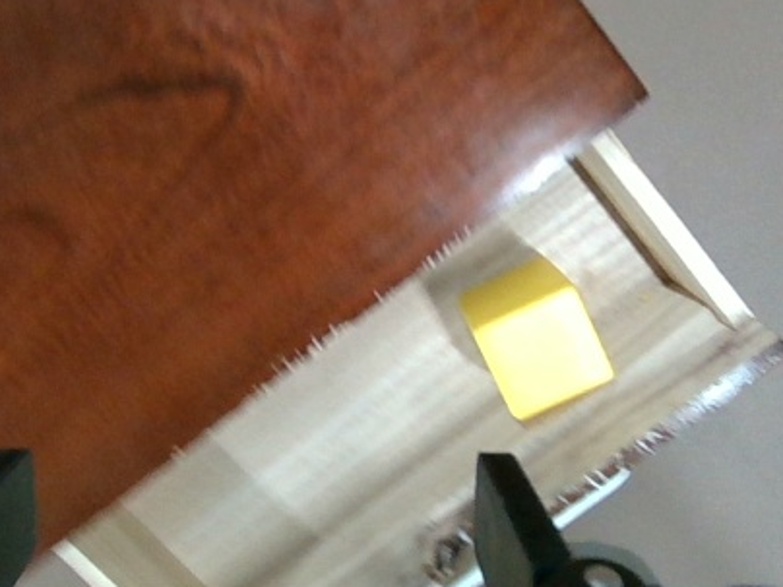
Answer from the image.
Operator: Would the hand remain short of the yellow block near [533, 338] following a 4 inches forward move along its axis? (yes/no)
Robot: Yes.
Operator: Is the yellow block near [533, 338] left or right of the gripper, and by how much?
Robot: 4.5 inches right.
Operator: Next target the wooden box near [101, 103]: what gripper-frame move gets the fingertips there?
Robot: 2.6 inches left; 3.6 inches up; 4.9 inches forward.
